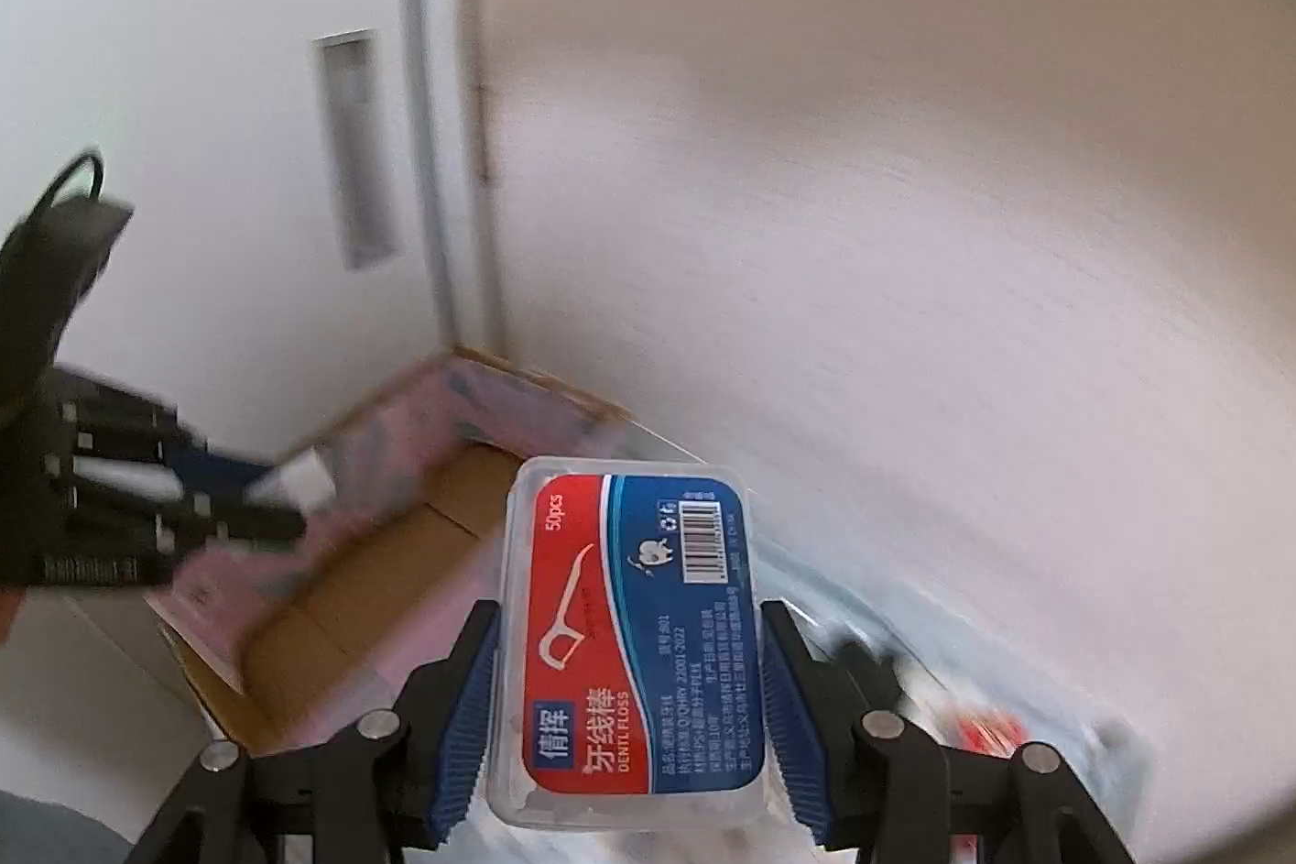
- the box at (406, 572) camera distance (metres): 0.39
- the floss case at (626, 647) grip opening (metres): 0.05
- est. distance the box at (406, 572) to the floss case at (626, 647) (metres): 0.33
